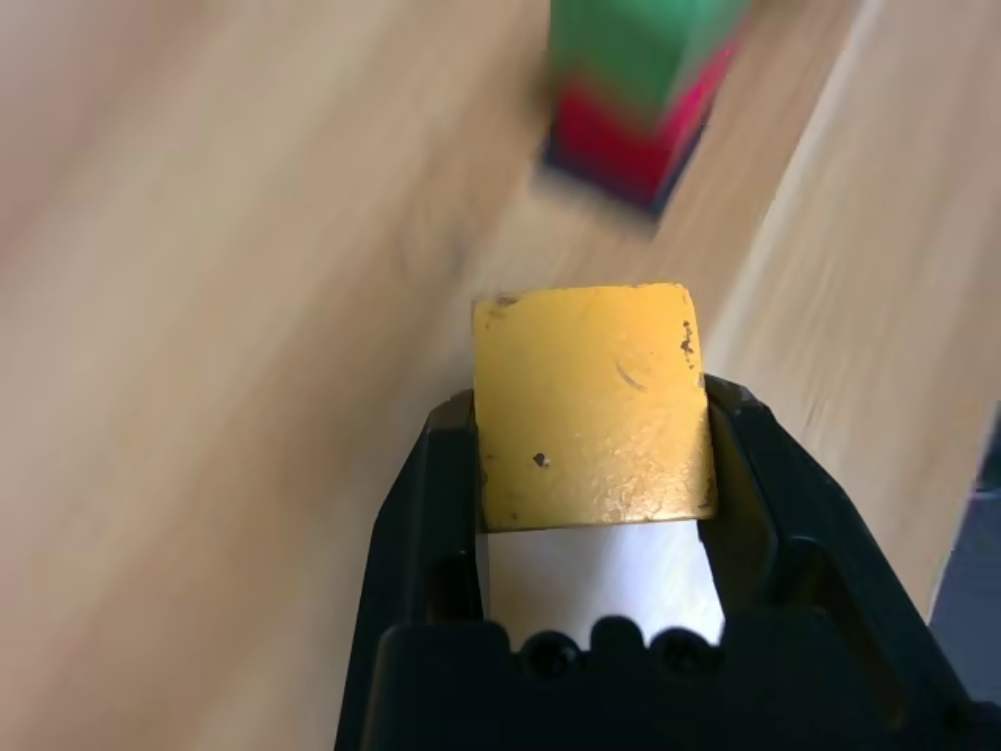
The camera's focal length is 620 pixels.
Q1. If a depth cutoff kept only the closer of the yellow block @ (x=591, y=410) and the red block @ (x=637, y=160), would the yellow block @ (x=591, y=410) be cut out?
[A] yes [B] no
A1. B

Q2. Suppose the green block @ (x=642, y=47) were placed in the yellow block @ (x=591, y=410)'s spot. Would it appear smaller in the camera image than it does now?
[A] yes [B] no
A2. B

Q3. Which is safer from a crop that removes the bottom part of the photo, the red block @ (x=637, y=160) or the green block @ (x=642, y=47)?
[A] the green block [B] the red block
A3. A

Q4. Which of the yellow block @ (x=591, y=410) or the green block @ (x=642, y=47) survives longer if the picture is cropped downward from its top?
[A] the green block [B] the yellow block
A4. B

